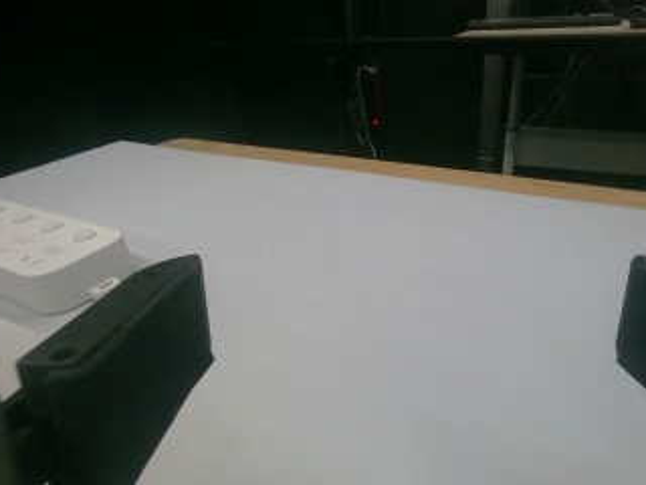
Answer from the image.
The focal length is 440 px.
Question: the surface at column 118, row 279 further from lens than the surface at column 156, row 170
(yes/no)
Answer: no

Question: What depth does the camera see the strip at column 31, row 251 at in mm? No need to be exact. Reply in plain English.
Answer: The strip at column 31, row 251 is at a depth of 320 mm.

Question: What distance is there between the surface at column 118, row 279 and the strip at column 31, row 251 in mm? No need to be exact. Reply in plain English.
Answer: The vector from the surface at column 118, row 279 to the strip at column 31, row 251 has a length of 59 mm.

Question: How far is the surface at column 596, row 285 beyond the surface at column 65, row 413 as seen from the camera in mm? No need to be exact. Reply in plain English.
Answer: The surface at column 596, row 285 is farther from the camera than the surface at column 65, row 413 by 217 mm.

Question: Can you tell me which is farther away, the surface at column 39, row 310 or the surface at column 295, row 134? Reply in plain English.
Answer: Between the surface at column 295, row 134 and the surface at column 39, row 310, the one that lies farther from the camera is the surface at column 295, row 134.

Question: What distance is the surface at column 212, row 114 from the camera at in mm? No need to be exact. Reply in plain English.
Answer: The depth of the surface at column 212, row 114 is 1672 mm.

